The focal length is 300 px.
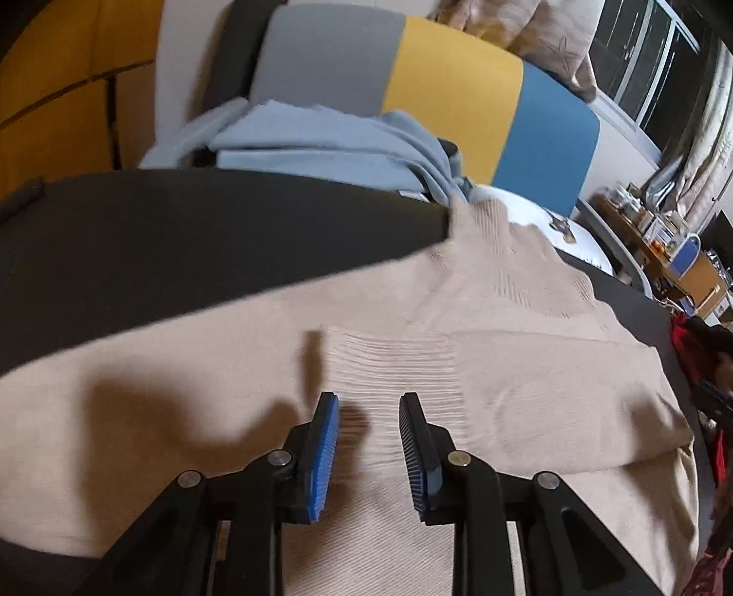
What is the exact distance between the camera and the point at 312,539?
0.335 ft

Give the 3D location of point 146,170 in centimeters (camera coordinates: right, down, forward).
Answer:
(-31.5, -19.1, 31.8)

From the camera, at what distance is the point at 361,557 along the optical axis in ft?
0.321

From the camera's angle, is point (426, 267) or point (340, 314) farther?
point (426, 267)

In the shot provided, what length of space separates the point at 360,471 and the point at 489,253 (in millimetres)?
246

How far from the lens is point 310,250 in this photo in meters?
0.260

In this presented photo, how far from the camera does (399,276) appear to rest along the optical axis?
9.17 inches

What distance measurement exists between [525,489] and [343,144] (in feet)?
2.086

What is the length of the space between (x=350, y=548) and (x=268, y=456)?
0.077 m

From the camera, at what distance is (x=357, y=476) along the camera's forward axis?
0.127 metres

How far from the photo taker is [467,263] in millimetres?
264

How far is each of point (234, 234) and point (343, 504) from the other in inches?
9.29

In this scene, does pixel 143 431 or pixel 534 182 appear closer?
pixel 143 431

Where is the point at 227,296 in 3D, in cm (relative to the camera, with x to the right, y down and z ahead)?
(-10.2, -0.3, 20.5)

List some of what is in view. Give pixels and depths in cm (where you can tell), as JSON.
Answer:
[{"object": "dark table", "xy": [204, 235], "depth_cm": 24.6}, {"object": "light blue garment", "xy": [326, 142], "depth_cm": 56.4}, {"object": "beige knit sweater", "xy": [520, 332], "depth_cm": 22.0}, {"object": "cluttered desk", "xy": [666, 235]}]

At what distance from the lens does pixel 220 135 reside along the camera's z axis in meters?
0.536

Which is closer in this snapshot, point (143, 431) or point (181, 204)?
point (143, 431)

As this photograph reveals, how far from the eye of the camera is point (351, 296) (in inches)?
8.33
